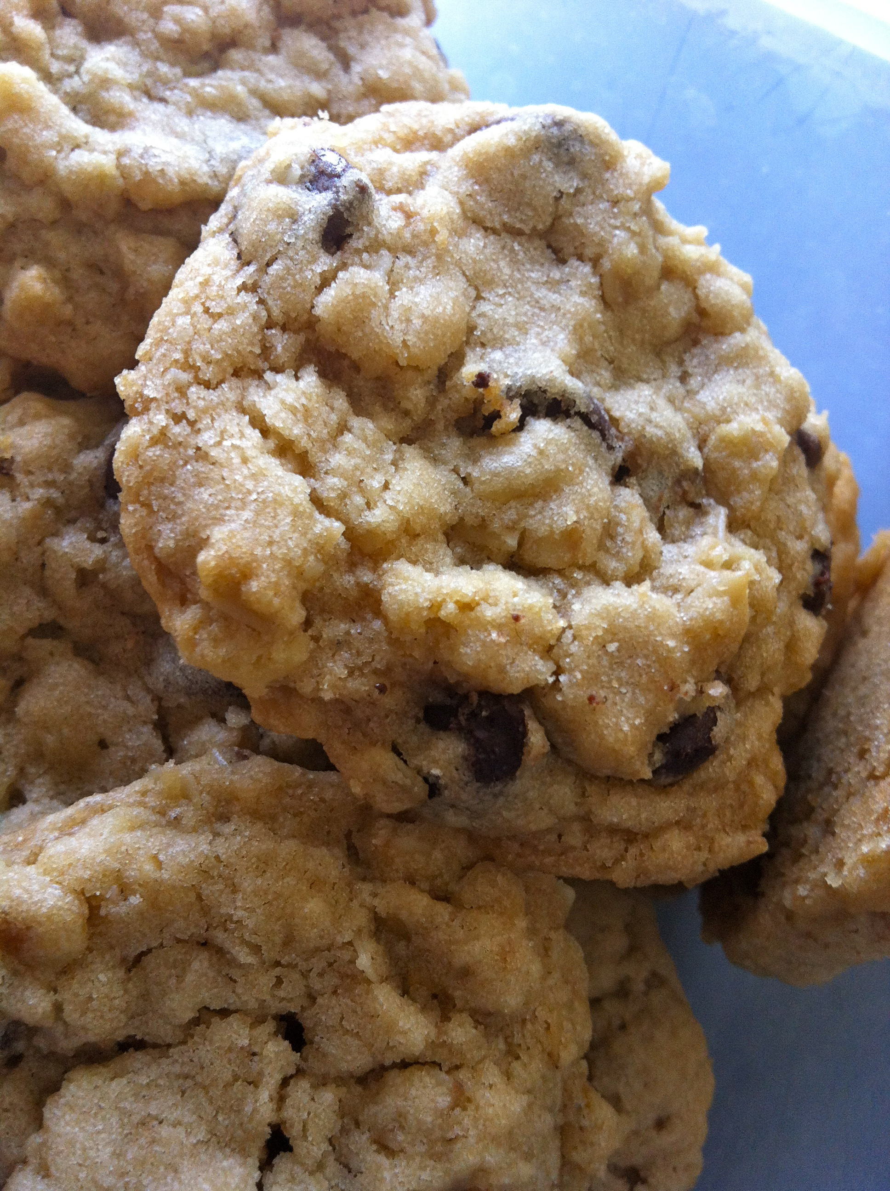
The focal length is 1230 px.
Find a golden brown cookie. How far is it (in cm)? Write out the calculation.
Pixel: (485, 485)
Edges: (265, 145), (729, 860)
Span in the image = √((729 - 265)² + (860 - 145)²) = 852 px
Physical span ≈ 7.5 cm
Depth = focal length × physical span / span in the image = 1230 × 7.5 / 852 = 10.8 cm
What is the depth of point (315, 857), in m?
0.108
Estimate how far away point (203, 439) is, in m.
0.102
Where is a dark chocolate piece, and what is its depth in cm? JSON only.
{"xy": [484, 731], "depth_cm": 10.4}
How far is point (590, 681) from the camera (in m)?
0.104
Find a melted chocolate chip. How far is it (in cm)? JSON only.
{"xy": [341, 194], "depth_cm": 10.7}
